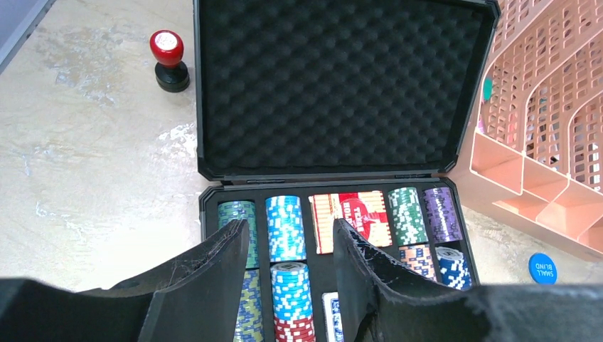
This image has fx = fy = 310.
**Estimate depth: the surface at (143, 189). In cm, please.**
around 35.5 centimetres

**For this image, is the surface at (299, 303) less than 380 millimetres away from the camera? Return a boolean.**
true

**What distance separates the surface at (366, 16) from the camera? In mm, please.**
around 322 millimetres

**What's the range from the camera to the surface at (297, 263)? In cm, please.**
around 32.3 centimetres

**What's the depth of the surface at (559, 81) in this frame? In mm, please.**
around 518 millimetres

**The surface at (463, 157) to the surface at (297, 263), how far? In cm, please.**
around 26.0 centimetres

